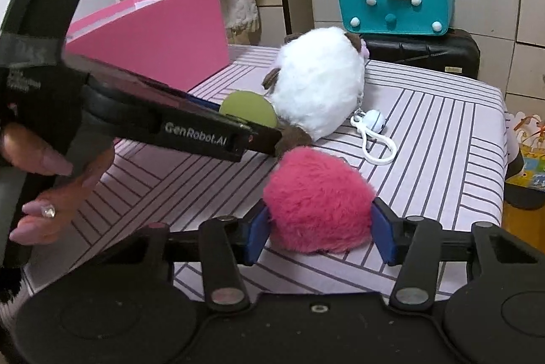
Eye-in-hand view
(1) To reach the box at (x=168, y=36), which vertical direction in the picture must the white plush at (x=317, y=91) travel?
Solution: up
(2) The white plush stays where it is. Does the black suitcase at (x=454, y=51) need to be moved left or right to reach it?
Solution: left
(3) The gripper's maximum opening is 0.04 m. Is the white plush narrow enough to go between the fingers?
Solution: no
